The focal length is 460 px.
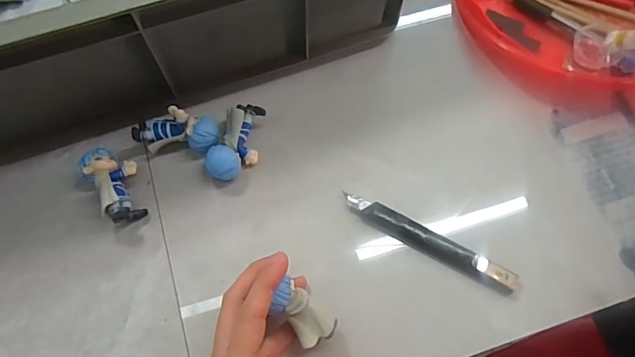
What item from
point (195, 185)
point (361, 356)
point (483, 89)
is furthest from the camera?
point (483, 89)

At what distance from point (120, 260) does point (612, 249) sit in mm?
368

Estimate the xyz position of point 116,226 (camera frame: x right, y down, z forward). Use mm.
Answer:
(-152, 36, 352)

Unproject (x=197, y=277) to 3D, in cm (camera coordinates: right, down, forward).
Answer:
(-8.8, 7.3, 34.0)

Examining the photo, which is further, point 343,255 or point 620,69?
point 620,69

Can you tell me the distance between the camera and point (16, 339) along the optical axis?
1.049 ft

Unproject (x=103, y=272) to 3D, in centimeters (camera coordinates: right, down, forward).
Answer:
(-15.6, 6.8, 33.9)

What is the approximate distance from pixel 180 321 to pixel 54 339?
0.280 ft

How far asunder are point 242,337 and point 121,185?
15.5 cm

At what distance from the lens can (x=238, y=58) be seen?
0.391 meters

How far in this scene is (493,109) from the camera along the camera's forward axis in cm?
39.7

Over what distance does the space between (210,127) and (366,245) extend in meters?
0.149

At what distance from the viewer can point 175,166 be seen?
37.2cm

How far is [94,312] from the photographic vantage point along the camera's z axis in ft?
1.072

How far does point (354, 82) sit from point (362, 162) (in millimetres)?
76

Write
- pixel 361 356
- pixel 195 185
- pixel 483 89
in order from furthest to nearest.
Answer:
pixel 483 89 > pixel 195 185 > pixel 361 356

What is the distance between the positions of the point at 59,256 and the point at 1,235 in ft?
0.168

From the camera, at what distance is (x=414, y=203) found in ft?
1.174

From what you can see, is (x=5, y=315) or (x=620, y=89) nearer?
(x=5, y=315)

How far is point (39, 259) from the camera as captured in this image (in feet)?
1.132

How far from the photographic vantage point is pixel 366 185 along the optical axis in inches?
14.39

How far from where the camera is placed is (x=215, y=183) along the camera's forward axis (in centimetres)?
36.7

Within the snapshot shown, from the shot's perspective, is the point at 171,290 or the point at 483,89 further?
the point at 483,89
